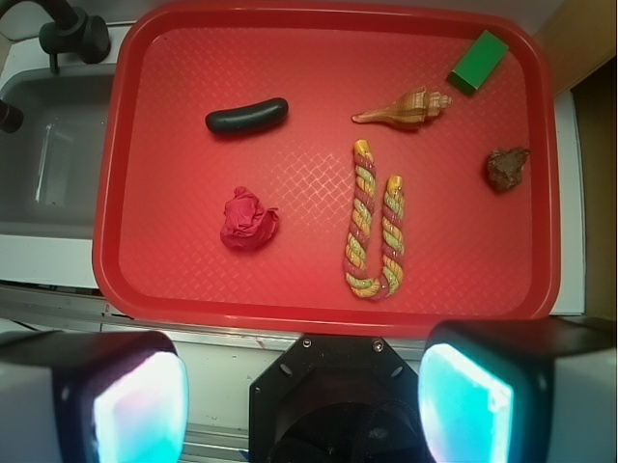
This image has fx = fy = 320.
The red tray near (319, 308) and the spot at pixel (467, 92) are 24.2 centimetres apart.
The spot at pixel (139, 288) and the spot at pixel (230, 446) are 16.1 centimetres apart.
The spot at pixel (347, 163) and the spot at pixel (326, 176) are 2.2 centimetres apart.
